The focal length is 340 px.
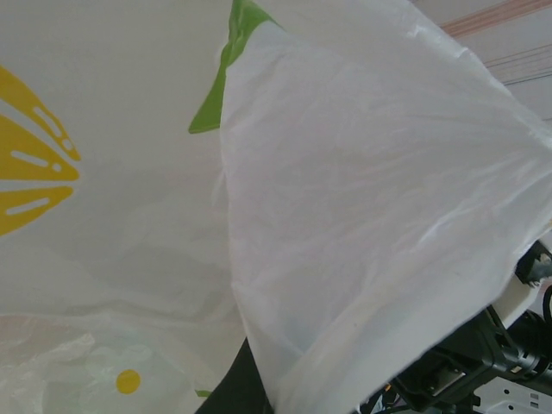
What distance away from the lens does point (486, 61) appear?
1.957ft

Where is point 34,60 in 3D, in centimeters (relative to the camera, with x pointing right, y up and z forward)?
(-16.3, 9.8, 22.7)

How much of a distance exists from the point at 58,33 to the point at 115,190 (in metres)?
0.12

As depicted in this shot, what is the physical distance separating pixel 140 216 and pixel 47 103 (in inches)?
4.13

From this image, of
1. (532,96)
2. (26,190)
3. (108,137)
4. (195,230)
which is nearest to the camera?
(26,190)

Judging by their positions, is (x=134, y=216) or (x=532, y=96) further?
(x=532, y=96)

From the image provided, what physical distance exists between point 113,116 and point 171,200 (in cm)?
8.3

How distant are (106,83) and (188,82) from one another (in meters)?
0.08

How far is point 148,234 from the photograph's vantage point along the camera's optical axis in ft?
0.93

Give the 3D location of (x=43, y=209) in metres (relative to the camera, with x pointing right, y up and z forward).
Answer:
(-0.157, -0.003, 0.228)

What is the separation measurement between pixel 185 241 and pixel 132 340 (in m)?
0.09

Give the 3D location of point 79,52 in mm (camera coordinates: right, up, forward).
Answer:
(-143, 114, 247)

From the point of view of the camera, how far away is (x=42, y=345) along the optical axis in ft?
0.73

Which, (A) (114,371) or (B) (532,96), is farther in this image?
(B) (532,96)

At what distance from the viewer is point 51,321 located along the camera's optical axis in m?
0.23

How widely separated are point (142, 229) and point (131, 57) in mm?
144

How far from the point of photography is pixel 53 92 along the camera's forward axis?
23.4 cm

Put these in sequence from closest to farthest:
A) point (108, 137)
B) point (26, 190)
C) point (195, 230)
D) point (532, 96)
point (26, 190)
point (108, 137)
point (195, 230)
point (532, 96)

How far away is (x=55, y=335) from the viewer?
228 millimetres

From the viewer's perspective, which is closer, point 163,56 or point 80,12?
point 80,12

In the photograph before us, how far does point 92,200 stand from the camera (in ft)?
0.83

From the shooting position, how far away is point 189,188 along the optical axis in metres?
0.31

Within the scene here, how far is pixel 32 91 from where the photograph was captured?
0.740 feet
